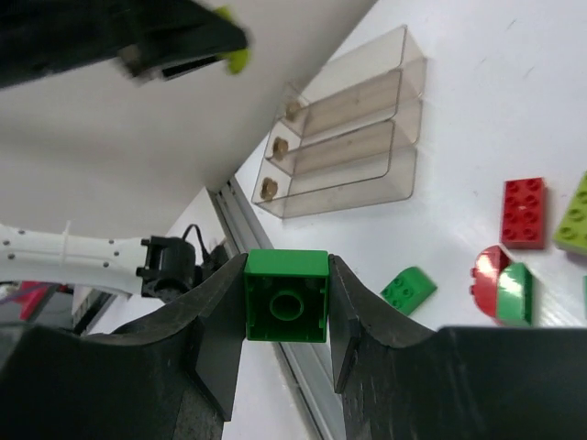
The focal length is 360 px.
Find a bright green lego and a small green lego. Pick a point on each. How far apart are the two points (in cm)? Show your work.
Bright green lego: at (286, 281), depth ≈ 13.3 cm
Small green lego: at (515, 284), depth ≈ 29.0 cm
Gap across the image ≈ 18.1 cm
Depth gap = 29.0 - 13.3 = 15.7 cm
Straight-line distance = sqrt(gap across the image^2 + depth gap^2) = sqrt(18.1^2 + 15.7^2) = 24.0 cm
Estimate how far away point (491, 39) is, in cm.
45.0
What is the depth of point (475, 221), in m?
0.366
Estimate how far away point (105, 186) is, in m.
0.712
